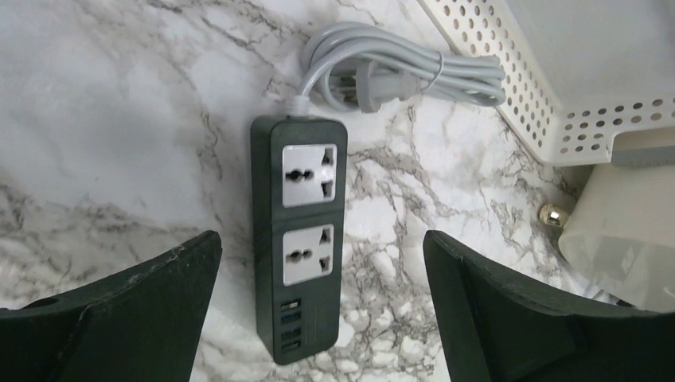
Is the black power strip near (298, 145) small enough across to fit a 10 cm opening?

Yes

